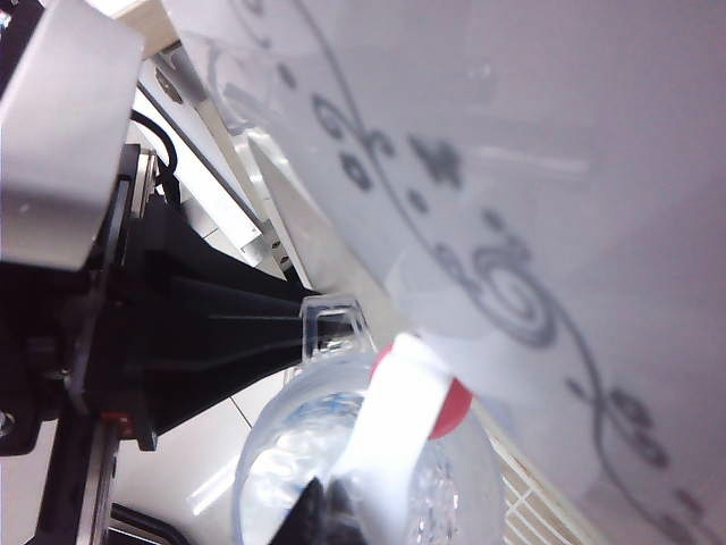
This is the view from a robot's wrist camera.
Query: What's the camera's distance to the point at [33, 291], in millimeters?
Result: Looks like 141 millimeters.
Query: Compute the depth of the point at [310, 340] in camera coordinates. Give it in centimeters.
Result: About 19.8 centimeters from the camera.
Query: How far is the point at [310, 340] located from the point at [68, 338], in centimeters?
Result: That's roughly 8.3 centimeters.
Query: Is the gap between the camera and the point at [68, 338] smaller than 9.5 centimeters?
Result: nope
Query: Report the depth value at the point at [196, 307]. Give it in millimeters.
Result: Looks like 168 millimeters.
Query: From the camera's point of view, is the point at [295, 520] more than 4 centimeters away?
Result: yep
